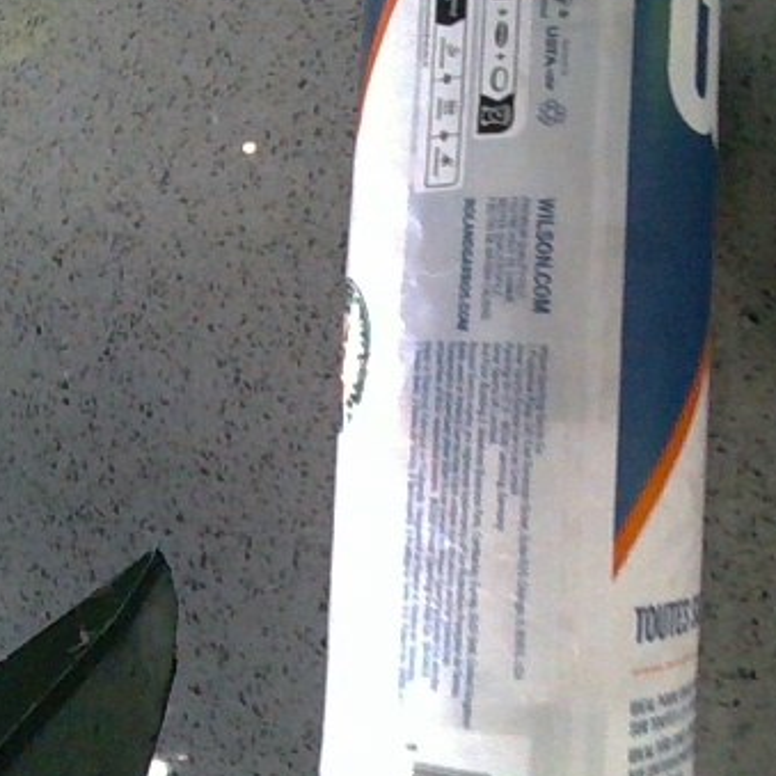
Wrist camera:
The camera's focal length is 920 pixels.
Operator: How distant is the can at x=520, y=470 from the gripper fingertips?
A) 2.1 inches B) 3.5 inches
Robot: A
